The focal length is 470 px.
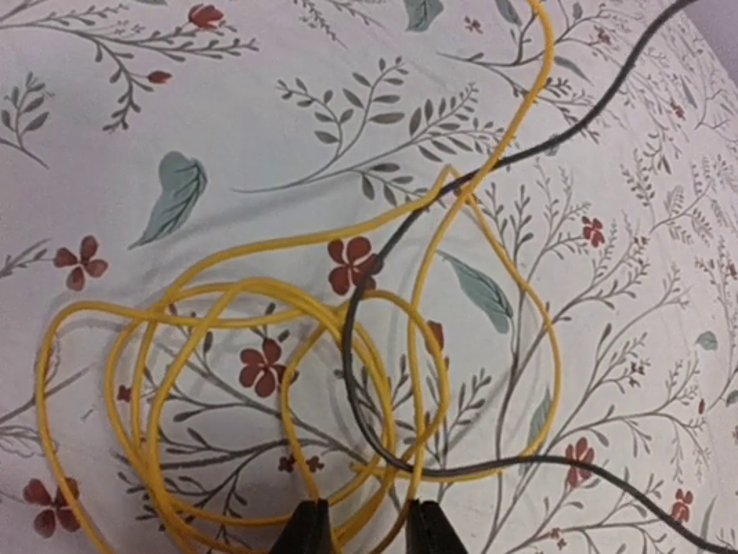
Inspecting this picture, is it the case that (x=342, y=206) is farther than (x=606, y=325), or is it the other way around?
(x=606, y=325)

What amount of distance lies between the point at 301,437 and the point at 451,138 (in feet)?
0.348

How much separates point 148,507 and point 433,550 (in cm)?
6.0

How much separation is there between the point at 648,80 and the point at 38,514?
0.359 meters

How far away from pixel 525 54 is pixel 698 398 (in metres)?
0.177

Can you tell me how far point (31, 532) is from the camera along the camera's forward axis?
0.235 feet

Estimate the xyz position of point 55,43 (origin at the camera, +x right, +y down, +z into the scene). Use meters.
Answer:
(-0.092, -0.069, 0.105)

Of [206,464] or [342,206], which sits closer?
[206,464]

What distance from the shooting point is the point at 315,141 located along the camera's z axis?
13.0 cm

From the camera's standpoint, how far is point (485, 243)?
0.473 ft

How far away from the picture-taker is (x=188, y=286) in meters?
0.104

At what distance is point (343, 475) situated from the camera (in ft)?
0.343

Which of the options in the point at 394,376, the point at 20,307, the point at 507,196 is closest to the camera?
the point at 20,307

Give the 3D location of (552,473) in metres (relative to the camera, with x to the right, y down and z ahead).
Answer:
(0.056, 0.060, 0.129)

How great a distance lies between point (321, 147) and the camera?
13.0cm

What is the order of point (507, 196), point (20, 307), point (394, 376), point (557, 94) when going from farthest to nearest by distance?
point (557, 94), point (507, 196), point (394, 376), point (20, 307)

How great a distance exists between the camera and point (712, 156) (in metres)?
0.267

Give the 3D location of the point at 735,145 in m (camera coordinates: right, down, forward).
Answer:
(0.314, -0.113, 0.309)

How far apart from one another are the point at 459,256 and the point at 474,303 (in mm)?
15

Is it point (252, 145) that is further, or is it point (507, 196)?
point (507, 196)

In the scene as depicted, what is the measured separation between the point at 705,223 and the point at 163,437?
283 mm

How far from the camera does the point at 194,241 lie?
0.352ft

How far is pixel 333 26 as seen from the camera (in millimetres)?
149
